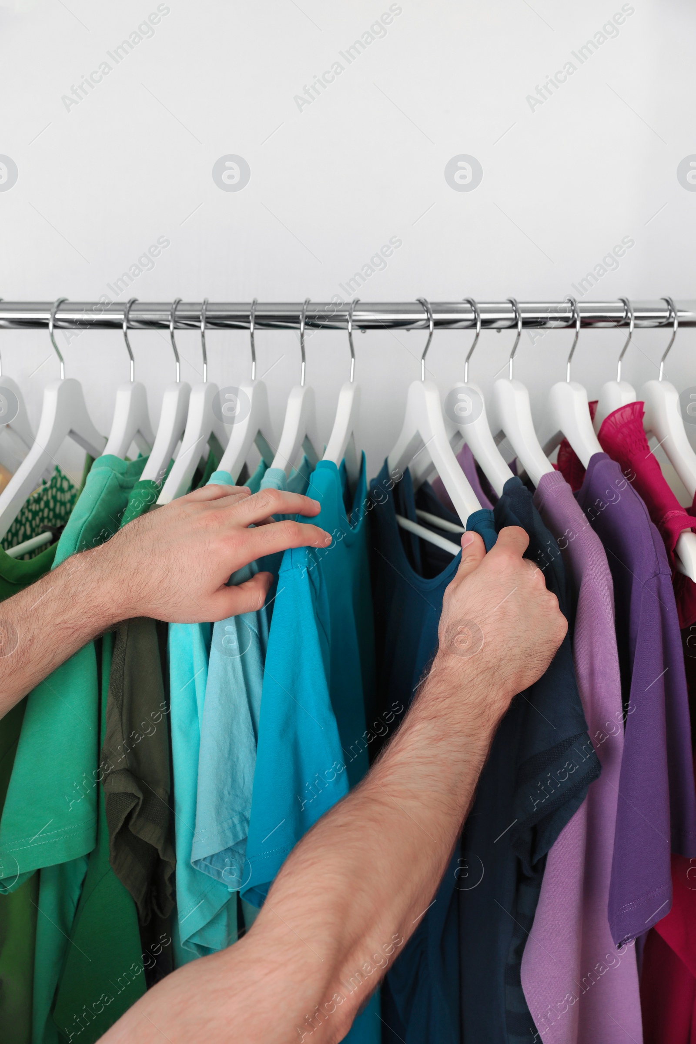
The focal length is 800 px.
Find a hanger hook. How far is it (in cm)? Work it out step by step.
Location: (477, 334)
Edge pixels: (467, 383), (473, 299)
Span in the image = √((473 − 467)² + (383 − 299)²) = 84 px
Physical span ≈ 7.7 cm
Depth = focal length × physical span / span in the image = 800 × 7.7 / 84 = 73.3 cm
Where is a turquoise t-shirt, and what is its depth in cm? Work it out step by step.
Location: (186, 738)
Edge pixels: (186, 959), (211, 475)
Span in the image = √((211 − 186)² + (959 − 475)²) = 485 px
Physical span ≈ 36.3 cm
Depth = focal length × physical span / span in the image = 800 × 36.3 / 485 = 59.9 cm
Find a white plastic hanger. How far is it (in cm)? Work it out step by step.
Location: (431, 437)
Edge pixels: (419, 298), (433, 542)
Span in the image = √((433 − 419)² + (542 − 298)²) = 244 px
Physical span ≈ 21.9 cm
Depth = focal length × physical span / span in the image = 800 × 21.9 / 244 = 71.8 cm
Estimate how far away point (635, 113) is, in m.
1.035
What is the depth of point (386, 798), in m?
0.527
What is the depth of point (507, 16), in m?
1.009
